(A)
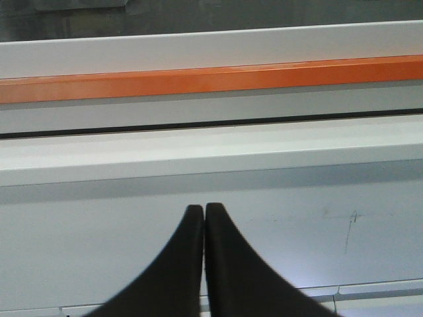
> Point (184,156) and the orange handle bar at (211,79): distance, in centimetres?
8.6 centimetres
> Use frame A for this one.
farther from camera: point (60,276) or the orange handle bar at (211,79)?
point (60,276)
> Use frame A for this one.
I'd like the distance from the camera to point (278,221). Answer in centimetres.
38.3 centimetres
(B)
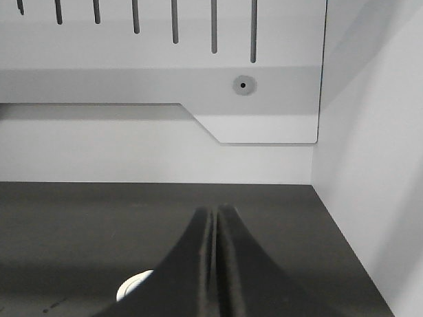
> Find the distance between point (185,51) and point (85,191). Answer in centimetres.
46.8 centimetres
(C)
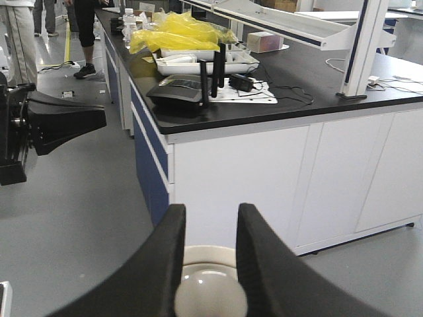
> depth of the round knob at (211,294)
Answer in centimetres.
9.5 centimetres
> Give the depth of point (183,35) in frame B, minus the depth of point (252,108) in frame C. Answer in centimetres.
-21.4 centimetres
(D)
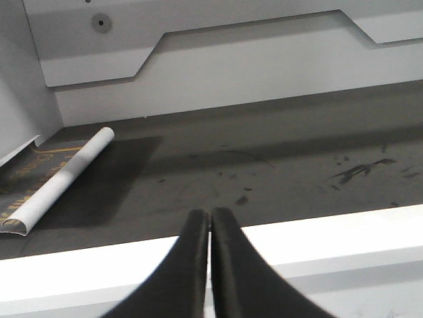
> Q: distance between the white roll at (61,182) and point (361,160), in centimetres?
50.7 centimetres
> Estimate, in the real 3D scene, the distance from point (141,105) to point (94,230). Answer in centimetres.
66.6 centimetres
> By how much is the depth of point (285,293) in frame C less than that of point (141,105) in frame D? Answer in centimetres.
103.0 centimetres
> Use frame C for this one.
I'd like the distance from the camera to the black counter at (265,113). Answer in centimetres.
104.6 centimetres
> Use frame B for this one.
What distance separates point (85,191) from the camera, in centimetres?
94.9 centimetres
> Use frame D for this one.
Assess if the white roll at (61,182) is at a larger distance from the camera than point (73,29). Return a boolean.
false
